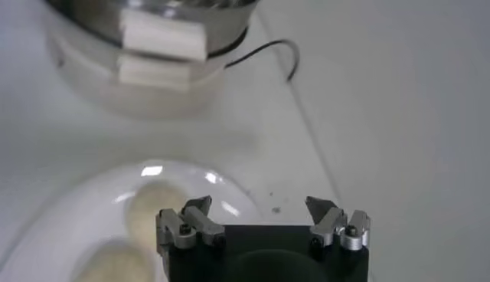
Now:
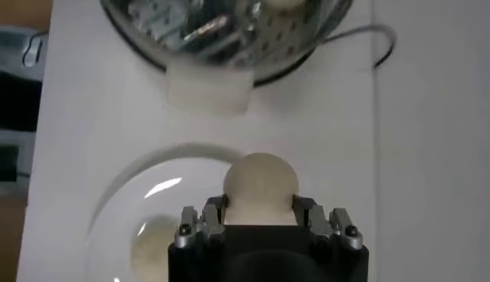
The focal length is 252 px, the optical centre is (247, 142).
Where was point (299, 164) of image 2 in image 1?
[278, 124]
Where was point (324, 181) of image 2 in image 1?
[306, 138]
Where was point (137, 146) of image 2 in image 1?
[95, 118]
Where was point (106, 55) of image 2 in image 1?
[48, 31]
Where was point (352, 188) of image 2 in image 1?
[334, 142]
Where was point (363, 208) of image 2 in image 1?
[350, 160]
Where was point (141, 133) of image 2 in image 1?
[99, 104]
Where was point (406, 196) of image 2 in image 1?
[381, 147]
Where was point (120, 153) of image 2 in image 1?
[73, 127]
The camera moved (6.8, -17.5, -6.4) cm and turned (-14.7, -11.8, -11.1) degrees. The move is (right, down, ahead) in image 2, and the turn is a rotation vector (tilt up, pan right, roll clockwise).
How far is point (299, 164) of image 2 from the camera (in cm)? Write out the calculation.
Match in image 1: (278, 124)
Lens distortion: small
Corrected for the turn = (278, 124) rotated by (14.7, 11.8, 11.1) degrees = (346, 66)
Shift in y = 66 - 164 = -98 px
Pixels from centre = 66 - 142 = -76 px
Depth = (focal length · move down - pixels from centre · move ahead) / shift = (252 · (-17.5) - (-76) · (-6.4)) / (-98) = (-4410 - 486.4) / (-98) = -4896.4 / (-98) = 50.0 cm
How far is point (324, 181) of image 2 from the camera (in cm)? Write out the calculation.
Match in image 1: (306, 138)
Lens distortion: small
Corrected for the turn = (306, 138) rotated by (14.7, 11.8, 11.1) degrees = (374, 87)
Shift in y = 87 - 181 = -94 px
Pixels from centre = 87 - 142 = -55 px
Depth = (focal length · move down - pixels from centre · move ahead) / shift = (252 · (-17.5) - (-55) · (-6.4)) / (-94) = (-4410 - 352) / (-94) = -4762 / (-94) = 50.7 cm
